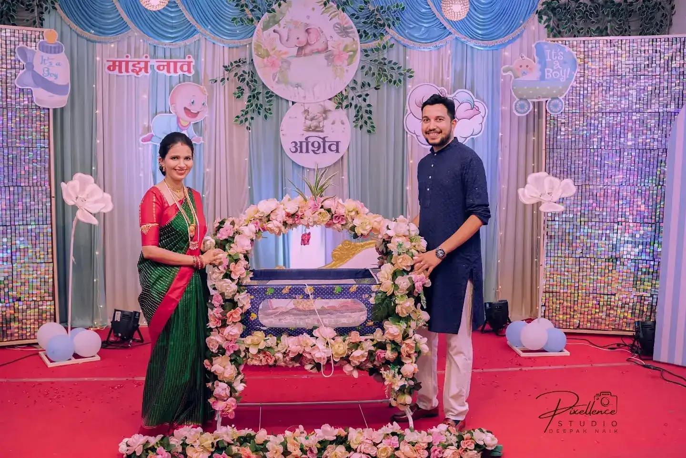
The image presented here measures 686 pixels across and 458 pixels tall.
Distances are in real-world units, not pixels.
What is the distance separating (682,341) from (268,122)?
3651 millimetres

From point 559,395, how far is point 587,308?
1.65 metres

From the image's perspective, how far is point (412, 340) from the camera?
3033mm

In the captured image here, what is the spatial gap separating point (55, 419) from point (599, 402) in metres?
3.07

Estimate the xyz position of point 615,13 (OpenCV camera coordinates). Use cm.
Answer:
(241, -191, 552)

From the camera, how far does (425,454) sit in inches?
113

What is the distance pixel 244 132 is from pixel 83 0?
1.70 m

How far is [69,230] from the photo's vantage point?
5363mm

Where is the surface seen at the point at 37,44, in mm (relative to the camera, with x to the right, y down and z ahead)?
(-2319, -1407, 4754)

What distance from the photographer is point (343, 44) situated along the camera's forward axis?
5.39 metres

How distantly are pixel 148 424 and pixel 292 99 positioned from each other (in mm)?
3173

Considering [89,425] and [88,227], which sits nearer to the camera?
[89,425]

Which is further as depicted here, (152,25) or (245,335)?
(152,25)

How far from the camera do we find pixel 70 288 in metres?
4.67

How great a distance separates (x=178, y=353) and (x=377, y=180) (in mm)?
2974

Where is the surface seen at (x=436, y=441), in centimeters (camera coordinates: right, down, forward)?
(44, 100, 294)

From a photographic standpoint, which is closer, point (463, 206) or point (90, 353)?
point (463, 206)

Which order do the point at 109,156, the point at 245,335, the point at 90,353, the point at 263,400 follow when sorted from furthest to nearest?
1. the point at 109,156
2. the point at 90,353
3. the point at 263,400
4. the point at 245,335

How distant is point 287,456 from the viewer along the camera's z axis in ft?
9.43

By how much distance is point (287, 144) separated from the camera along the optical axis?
5465 mm

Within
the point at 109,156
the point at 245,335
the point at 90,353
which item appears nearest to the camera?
the point at 245,335

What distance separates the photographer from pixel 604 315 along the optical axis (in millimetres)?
5180

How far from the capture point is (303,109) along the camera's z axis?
215 inches
